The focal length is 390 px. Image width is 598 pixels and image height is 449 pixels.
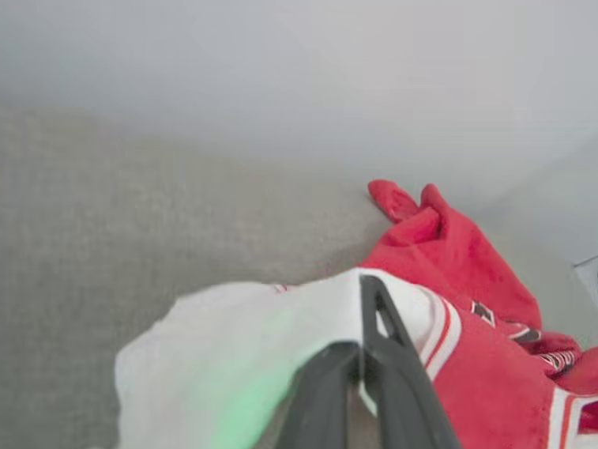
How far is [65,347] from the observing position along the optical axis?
0.183m

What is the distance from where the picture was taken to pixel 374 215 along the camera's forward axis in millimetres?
358

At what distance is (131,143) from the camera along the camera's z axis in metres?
0.259

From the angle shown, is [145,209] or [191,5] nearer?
[145,209]

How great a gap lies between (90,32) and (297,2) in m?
0.165

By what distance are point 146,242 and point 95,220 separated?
2.6 centimetres

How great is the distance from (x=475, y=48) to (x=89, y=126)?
13.56 inches

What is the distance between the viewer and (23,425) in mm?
162

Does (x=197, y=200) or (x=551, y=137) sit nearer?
(x=197, y=200)

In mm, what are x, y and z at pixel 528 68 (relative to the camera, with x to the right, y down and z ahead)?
(253, -174, 402)

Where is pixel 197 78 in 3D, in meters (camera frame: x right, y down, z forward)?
(-0.092, -0.134, 0.381)

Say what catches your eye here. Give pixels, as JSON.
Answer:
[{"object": "white sleeve", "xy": [212, 398]}]

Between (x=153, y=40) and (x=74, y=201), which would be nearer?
(x=74, y=201)

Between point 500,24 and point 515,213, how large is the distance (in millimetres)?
470

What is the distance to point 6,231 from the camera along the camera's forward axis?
197mm

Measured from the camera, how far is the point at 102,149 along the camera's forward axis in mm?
246

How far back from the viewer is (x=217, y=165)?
28.4cm

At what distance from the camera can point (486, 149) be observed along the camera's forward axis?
20.58 inches
